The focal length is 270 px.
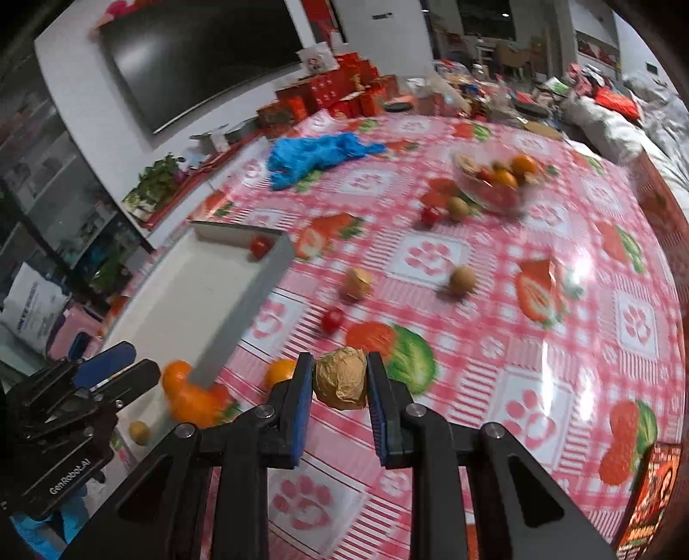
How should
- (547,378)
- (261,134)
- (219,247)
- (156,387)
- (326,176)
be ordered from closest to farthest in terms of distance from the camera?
(547,378), (156,387), (219,247), (326,176), (261,134)

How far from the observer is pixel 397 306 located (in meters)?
0.229

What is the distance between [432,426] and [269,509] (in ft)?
0.549

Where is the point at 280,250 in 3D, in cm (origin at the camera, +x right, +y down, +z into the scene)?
(-6.0, -4.6, 27.1)

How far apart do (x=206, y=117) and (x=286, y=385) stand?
2.179 metres

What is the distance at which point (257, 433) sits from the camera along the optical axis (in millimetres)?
68

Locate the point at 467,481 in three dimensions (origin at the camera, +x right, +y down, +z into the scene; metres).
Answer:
(0.083, 0.120, 0.123)

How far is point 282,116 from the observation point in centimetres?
152.5

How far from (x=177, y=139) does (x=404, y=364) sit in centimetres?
202.0

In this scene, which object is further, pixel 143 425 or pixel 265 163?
pixel 265 163

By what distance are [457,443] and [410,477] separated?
0.111 m

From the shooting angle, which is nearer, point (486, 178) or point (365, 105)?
point (486, 178)

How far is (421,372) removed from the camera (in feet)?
0.617

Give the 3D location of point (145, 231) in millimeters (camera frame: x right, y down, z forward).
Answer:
(-1113, -364, 1210)

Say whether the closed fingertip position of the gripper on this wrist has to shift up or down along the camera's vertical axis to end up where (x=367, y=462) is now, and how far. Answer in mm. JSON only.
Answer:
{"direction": "down", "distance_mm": 81}

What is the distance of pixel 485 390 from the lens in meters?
0.165

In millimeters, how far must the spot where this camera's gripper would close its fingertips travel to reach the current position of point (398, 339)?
94

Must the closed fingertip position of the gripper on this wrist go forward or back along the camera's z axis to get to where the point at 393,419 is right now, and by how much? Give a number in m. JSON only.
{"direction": "back", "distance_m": 0.054}

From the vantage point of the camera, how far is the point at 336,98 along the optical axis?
1.767 metres

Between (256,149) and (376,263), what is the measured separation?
6.145 feet

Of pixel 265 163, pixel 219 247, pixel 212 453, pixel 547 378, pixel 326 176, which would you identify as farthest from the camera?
pixel 265 163

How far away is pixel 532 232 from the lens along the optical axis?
0.233m

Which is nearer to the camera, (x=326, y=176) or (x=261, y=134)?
(x=326, y=176)

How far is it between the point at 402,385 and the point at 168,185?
1.842m

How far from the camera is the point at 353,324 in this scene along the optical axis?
0.229 meters

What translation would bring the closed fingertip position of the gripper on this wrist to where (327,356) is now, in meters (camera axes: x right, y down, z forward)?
(-0.005, -0.010, -0.016)

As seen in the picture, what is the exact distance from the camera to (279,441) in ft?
0.228
